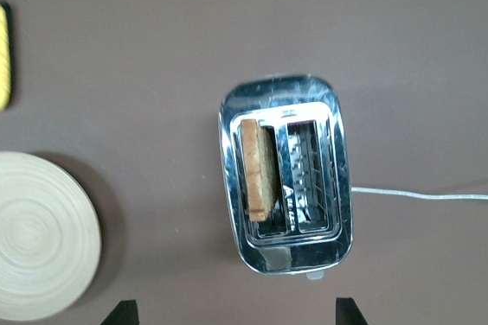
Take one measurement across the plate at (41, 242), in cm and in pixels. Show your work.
Physical size: about 28.7 cm
Edge pixels: (41, 158), (41, 318)
Apparent size = 318 - 158 = 160 px
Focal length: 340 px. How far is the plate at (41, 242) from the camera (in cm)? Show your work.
Depth = focal length * physical size / apparent size = 340 * 28.7 / 160 = 61.0 cm
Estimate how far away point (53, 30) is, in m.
0.58
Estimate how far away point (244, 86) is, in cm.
40.6
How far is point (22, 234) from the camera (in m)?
0.60
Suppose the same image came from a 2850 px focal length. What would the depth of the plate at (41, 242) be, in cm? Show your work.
Depth = focal length * physical size / apparent size = 2850 * 28.7 / 160 = 511.2 cm
